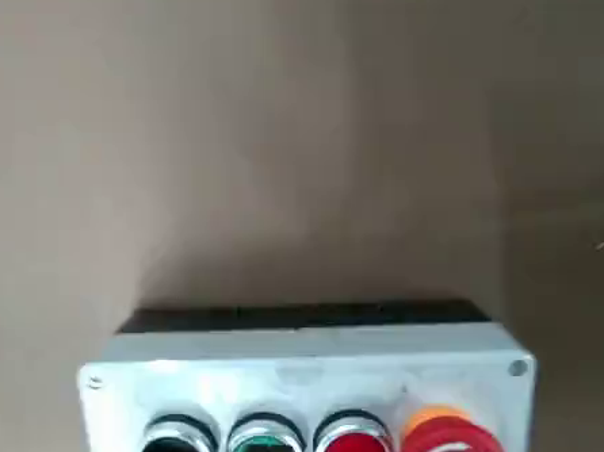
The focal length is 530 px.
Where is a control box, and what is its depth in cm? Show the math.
Pixel: (397, 402)
Edges: (84, 413), (531, 407)
Apparent size = sqrt((531 - 84)^2 + (413 - 407)^2) = 447 px
Actual size: about 17.0 cm
Distance from the camera = focal length * actual size / apparent size = 530 * 17.0 / 447 = 20.2 cm
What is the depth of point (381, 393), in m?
0.196
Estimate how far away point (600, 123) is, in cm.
23.2
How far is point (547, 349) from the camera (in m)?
0.263
